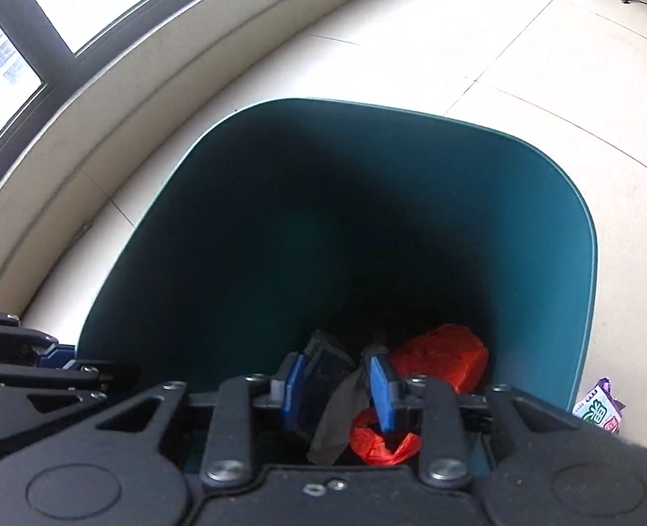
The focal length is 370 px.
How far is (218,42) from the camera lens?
0.68 meters

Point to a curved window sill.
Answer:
[111,99]

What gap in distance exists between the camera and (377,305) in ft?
1.31

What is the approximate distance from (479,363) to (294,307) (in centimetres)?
17.8

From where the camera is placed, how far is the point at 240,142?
225mm

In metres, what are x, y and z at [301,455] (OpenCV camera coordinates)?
(-0.023, 0.188, 0.335)

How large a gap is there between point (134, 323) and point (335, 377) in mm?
222

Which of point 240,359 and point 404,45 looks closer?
point 240,359

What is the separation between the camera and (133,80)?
0.59m

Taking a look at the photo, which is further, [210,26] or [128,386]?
[210,26]

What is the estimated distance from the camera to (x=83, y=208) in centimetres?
63.8

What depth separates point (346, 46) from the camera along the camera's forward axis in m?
0.73

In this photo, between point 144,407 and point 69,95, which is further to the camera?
point 69,95

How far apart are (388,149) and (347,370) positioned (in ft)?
0.76

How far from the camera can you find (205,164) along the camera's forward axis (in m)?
0.22

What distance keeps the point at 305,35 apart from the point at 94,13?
0.50 meters

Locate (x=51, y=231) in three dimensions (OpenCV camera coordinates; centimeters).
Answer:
(-54.0, -6.8, 60.1)

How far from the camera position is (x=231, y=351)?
0.28 m
